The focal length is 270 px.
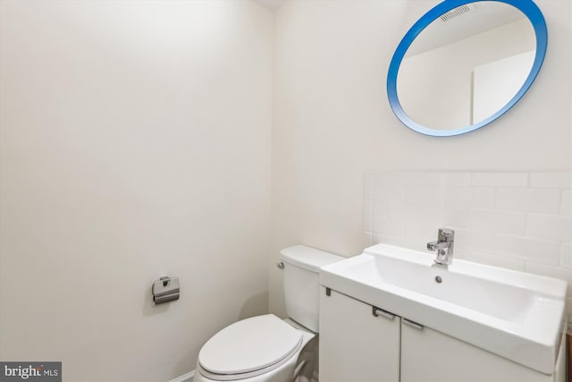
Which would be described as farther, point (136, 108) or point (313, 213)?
point (313, 213)

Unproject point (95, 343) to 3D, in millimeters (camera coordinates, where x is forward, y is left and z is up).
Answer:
(1254, 902, -723)

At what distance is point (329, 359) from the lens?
3.23ft

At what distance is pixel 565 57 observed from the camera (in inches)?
32.0

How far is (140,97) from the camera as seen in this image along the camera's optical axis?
4.35ft

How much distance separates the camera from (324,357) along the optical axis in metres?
1.01

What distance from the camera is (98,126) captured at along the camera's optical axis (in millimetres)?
1226

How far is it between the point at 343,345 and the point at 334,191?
2.50 ft

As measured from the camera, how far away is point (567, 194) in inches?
31.5

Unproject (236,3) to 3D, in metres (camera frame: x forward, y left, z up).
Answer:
(1.65, 0.31, 1.17)

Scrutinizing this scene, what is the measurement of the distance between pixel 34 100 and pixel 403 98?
61.4 inches

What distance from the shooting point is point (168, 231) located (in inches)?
56.9

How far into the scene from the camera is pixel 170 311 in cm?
146

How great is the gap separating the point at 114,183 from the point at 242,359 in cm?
99

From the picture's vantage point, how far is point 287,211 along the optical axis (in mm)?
1766

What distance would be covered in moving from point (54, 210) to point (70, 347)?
623 mm

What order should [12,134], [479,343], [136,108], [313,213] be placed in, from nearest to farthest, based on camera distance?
[479,343] → [12,134] → [136,108] → [313,213]

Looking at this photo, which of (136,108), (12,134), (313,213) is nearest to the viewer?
(12,134)

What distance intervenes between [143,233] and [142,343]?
22.7 inches

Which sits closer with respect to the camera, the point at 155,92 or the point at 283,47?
the point at 155,92

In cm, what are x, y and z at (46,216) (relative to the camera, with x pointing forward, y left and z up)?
(113, 102, -11)

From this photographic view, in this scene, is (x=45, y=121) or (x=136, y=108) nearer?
(x=45, y=121)

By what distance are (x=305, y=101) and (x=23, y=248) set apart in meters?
1.53
